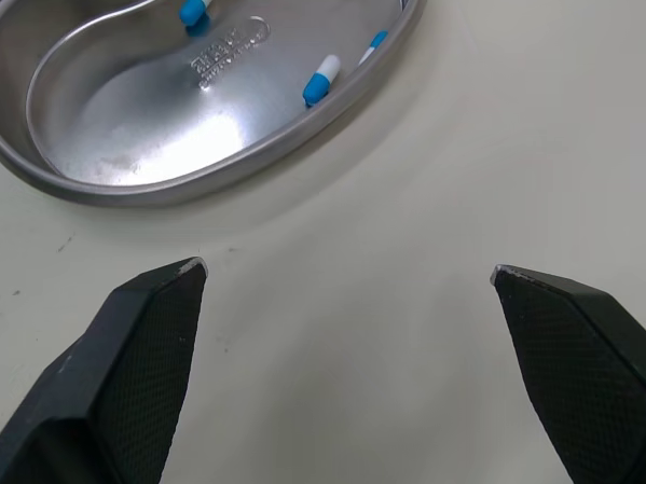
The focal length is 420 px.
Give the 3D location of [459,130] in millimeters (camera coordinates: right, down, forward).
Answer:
(52, -43, 162)

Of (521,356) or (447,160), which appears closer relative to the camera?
(521,356)

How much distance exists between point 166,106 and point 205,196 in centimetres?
4.5

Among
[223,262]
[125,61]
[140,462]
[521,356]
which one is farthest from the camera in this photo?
[125,61]

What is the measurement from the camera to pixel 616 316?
6.9 centimetres

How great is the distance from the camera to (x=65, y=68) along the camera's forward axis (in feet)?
0.534

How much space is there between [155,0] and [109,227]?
9.9 cm

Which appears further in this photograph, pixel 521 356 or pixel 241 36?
pixel 241 36

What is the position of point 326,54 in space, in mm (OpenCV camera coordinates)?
(1, -78, 175)

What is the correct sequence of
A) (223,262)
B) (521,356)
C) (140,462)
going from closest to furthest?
(140,462)
(521,356)
(223,262)

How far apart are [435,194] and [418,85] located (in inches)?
1.81

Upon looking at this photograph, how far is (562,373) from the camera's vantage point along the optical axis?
7.5cm

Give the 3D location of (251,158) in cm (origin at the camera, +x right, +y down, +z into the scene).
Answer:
(-2.2, -2.6, 13.0)

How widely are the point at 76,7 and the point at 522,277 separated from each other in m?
0.189

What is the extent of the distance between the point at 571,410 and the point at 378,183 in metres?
0.099

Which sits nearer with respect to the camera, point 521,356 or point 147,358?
point 147,358

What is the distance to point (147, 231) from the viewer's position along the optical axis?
0.150 meters

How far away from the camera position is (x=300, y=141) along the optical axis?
136 millimetres

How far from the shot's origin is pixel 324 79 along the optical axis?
0.520 feet

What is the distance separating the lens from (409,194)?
0.154m

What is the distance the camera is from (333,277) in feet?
0.468

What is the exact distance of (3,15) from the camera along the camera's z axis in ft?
0.484

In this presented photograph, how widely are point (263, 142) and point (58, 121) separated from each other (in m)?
0.087
